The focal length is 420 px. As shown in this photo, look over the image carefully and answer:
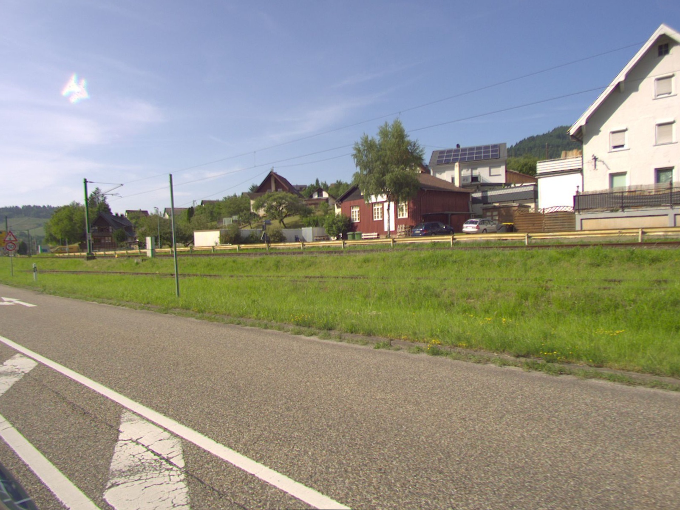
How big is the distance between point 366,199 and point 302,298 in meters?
38.4

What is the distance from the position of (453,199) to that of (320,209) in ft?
103

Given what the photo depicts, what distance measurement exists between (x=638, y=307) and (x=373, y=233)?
4082 cm

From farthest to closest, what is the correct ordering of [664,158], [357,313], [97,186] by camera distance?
1. [97,186]
2. [664,158]
3. [357,313]

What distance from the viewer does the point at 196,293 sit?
1412 cm

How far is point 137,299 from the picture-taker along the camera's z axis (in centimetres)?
1329

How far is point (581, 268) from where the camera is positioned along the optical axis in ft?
41.6

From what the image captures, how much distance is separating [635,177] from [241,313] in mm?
27748

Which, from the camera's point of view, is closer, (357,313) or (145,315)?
(357,313)

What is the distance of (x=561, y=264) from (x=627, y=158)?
63.0 ft

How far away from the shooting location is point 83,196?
40.2m

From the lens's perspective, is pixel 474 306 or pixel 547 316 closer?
pixel 547 316

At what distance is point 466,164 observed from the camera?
5695 cm

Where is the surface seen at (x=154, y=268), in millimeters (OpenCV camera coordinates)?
(-13140, 939, 29504)

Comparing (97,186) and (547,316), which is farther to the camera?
(97,186)

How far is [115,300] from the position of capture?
45.1ft

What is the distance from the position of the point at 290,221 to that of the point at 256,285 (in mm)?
65590

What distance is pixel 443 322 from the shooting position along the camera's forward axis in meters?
7.64

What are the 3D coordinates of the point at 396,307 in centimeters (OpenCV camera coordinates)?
(126, 113, 959)

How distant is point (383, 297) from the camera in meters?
10.4

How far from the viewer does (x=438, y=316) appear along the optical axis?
27.7 ft

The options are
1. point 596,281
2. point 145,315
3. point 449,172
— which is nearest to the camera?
point 596,281

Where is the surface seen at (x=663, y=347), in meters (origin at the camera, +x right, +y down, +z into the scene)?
(4.03, 1.12, 5.45)
